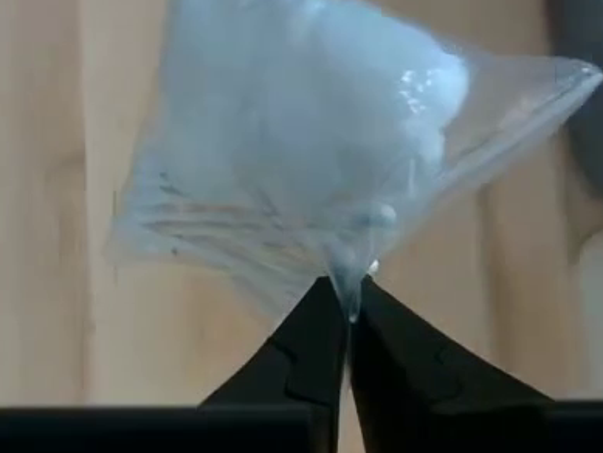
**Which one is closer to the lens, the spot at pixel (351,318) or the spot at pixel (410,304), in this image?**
spot at pixel (351,318)

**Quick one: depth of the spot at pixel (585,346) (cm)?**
22.8

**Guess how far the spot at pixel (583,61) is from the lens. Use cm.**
24.1

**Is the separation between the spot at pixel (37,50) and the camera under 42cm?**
Yes.

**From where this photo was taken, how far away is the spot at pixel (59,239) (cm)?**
21.5

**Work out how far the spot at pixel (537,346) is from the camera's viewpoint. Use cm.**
22.7

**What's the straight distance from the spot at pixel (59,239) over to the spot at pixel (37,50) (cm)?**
8.5

